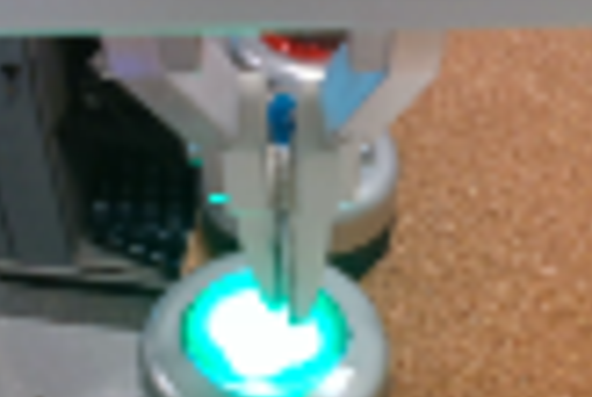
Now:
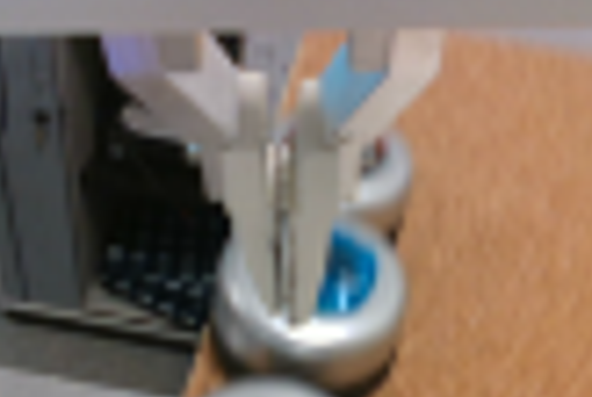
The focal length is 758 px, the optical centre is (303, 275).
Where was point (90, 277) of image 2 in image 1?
[78, 233]
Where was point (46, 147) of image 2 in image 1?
[19, 101]
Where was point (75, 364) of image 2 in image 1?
[73, 321]
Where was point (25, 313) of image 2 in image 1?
[15, 274]
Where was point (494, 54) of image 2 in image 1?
out of view
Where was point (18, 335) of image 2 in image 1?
[11, 297]
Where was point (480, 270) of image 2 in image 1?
[474, 141]
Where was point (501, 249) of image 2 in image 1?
[494, 118]
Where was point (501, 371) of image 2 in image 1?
[503, 235]
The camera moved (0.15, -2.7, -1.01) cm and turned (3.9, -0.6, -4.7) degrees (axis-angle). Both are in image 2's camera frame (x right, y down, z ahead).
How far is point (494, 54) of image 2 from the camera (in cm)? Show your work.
Match in image 1: out of view, so can't triangulate
Estimated depth ~ 48.3 cm
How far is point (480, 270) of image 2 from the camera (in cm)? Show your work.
Match in image 1: (474, 141)
Lens distortion: small
Corrected for the turn = (474, 141) rotated by (-3.9, 0.6, 4.7) degrees = (489, 208)
Parallax in y = 208 - 270 = -62 px
Pixels from centre = 208 - 275 = -67 px
Depth = (focal length * move down - pixels from centre * move ahead) / parallax = (758 * (-2.7) - (-67) * (-1.01)) / (-62) = (-2046.6 - 67.67) / (-62) = -2114.27 / (-62) = 34.1 cm
